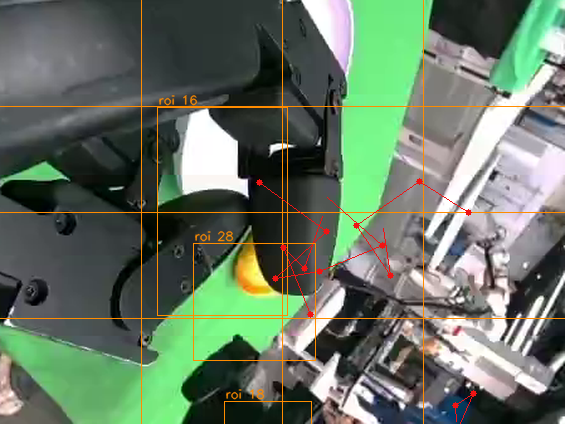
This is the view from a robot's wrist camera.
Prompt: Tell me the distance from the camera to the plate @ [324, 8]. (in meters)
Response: 0.37 metres from the camera.

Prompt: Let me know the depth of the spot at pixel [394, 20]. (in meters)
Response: Depth: 0.52 metres.

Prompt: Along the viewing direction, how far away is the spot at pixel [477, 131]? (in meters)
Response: About 1.30 metres from the camera.

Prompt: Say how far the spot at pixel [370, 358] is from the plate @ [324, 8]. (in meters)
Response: Best guess: 3.50 metres.

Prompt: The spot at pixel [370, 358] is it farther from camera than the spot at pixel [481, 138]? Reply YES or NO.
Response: YES

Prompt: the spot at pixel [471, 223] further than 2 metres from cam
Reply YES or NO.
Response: YES

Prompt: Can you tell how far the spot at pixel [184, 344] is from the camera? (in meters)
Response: The depth is 0.51 metres.

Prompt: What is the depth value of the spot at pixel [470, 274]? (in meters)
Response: That's 3.01 metres.

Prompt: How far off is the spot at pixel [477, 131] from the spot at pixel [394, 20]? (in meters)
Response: That's roughly 0.86 metres.

